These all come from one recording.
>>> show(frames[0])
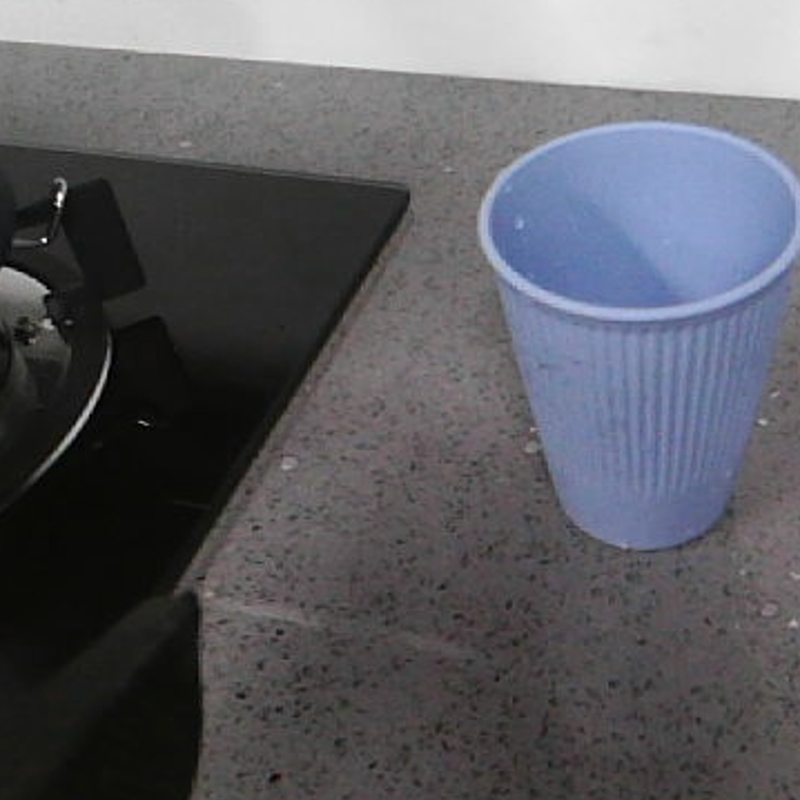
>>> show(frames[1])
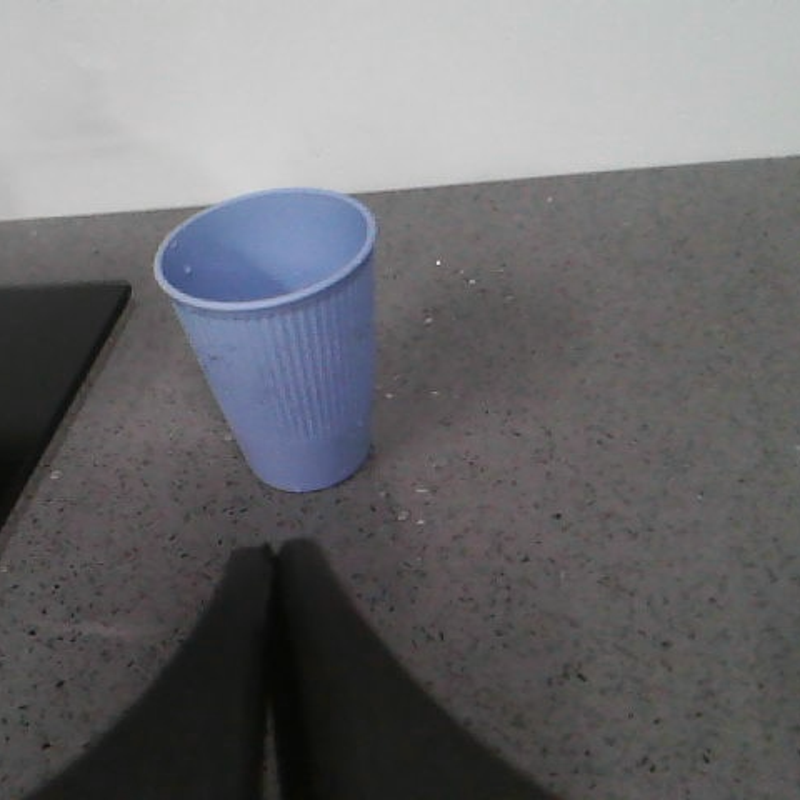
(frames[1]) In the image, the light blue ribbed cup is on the left.
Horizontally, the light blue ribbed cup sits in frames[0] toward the right.
